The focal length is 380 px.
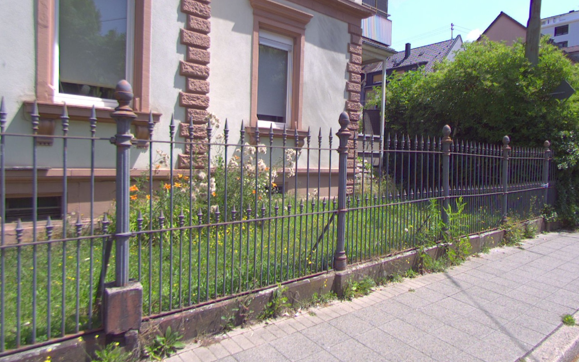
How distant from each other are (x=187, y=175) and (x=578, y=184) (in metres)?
8.65

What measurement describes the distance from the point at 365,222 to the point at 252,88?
11.2ft

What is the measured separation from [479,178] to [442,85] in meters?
3.00

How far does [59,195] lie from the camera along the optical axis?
5104 mm

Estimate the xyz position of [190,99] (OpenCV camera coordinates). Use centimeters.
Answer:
(-155, -123, 590)

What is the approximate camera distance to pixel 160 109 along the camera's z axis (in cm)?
574

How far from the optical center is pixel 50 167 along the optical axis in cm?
482

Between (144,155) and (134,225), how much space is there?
3.96ft

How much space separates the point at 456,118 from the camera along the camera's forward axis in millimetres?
10270

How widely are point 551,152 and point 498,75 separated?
81.5 inches

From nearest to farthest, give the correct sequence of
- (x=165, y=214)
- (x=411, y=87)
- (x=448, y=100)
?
(x=165, y=214) → (x=448, y=100) → (x=411, y=87)

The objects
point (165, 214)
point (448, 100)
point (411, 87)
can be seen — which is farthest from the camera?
point (411, 87)

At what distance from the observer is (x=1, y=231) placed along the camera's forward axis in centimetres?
460

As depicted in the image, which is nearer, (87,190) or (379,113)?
(87,190)

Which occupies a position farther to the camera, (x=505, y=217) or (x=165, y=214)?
(x=505, y=217)

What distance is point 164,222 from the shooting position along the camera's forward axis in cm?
506

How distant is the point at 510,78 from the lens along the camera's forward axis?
27.9ft

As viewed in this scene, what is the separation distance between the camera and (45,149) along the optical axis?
4.86 m

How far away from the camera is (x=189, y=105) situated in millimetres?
5963

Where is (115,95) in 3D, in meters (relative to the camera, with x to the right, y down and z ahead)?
(-2.59, -1.23, 5.62)

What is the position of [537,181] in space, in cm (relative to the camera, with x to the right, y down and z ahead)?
(505, 1, 747)

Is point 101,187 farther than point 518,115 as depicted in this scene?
No

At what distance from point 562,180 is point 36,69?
9851mm
